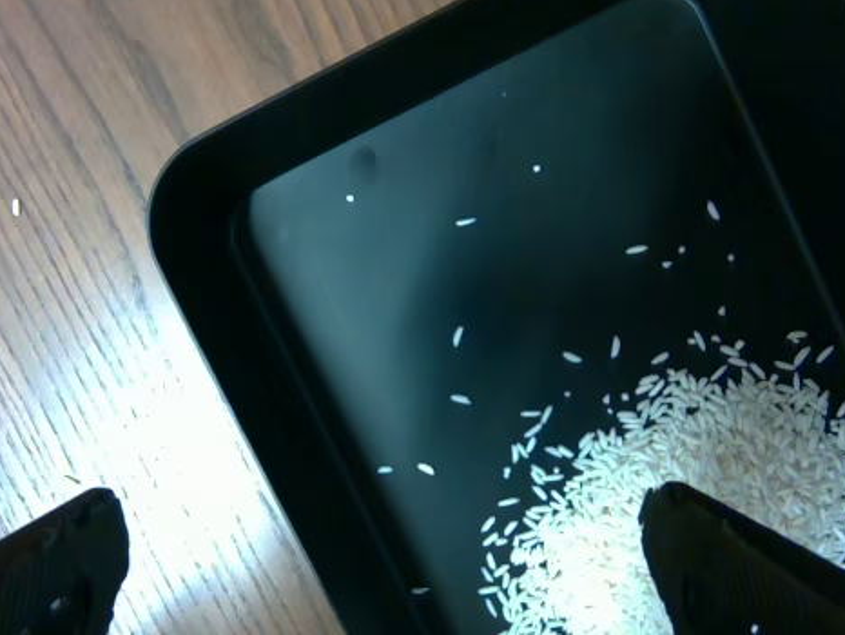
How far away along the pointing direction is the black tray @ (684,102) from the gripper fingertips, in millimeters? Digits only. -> 121
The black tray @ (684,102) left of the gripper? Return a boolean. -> false
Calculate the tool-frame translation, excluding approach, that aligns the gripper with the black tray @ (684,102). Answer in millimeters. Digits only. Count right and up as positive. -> (95, 50)
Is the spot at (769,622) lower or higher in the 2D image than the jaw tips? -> lower
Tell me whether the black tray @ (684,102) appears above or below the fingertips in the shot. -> above
